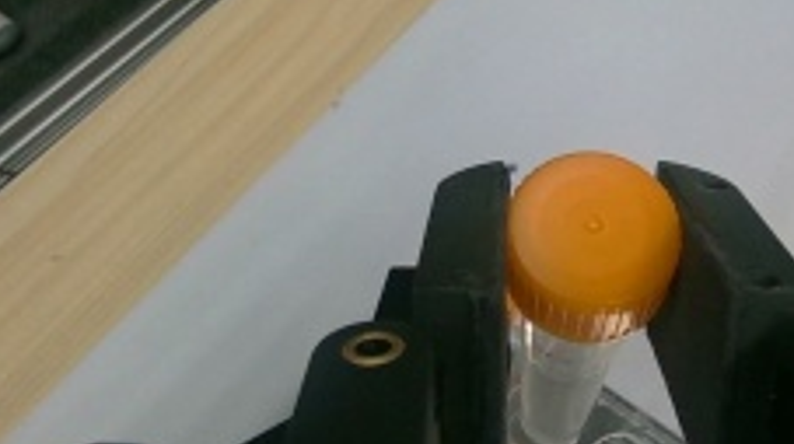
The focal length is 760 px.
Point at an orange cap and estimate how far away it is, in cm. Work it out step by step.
Pixel: (596, 222)
Opposite edges: (594, 155), (594, 340)
Apparent span = 340 - 155 = 185 px
Actual span: about 2.3 cm
Distance = focal length * actual span / apparent span = 760 * 2.3 / 185 = 9.4 cm
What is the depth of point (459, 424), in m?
0.08
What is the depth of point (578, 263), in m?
0.09
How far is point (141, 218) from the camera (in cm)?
31.3
